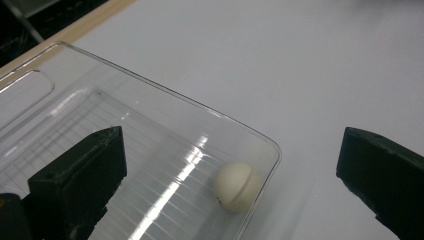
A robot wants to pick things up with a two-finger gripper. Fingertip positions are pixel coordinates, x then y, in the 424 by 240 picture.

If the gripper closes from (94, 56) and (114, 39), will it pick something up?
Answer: No

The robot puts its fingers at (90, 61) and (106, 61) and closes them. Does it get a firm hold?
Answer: No

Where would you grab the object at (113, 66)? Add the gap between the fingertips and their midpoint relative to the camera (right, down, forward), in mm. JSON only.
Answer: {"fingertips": [[91, 66], [104, 55]], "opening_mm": 27, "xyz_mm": [-176, -91, 333]}

